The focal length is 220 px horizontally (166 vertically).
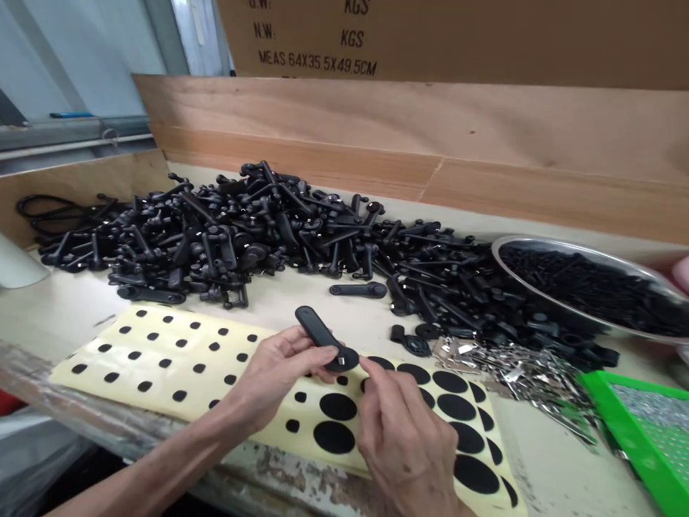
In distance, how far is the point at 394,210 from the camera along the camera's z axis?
0.558 metres

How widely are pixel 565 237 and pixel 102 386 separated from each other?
2.747 feet

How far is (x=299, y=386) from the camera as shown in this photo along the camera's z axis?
0.254 meters

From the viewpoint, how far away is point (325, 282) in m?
0.426

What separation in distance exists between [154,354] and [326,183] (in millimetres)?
526

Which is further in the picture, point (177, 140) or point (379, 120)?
point (177, 140)

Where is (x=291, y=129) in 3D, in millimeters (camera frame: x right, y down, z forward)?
(-114, -361, 462)

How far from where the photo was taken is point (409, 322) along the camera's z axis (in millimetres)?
386

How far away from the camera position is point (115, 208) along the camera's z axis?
440mm

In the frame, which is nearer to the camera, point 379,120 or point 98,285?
point 98,285

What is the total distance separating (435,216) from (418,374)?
41.8 cm

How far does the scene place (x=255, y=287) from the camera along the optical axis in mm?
378

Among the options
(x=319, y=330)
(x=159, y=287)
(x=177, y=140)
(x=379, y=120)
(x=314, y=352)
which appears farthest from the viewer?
(x=177, y=140)

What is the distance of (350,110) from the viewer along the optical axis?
16.71 inches

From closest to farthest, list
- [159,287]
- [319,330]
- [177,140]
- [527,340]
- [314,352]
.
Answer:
[314,352], [319,330], [159,287], [527,340], [177,140]

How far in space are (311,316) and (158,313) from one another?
23.2 centimetres

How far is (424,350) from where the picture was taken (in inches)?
13.42

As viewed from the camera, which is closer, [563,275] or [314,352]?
[314,352]

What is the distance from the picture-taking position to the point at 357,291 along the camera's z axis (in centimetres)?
39.4

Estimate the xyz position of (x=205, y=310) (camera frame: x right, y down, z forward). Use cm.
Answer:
(-21.9, 11.0, 31.7)

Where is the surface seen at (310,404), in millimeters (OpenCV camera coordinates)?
(-39, 212, 243)

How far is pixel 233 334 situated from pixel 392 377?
20.4 centimetres

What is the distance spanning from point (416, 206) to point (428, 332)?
0.353 meters
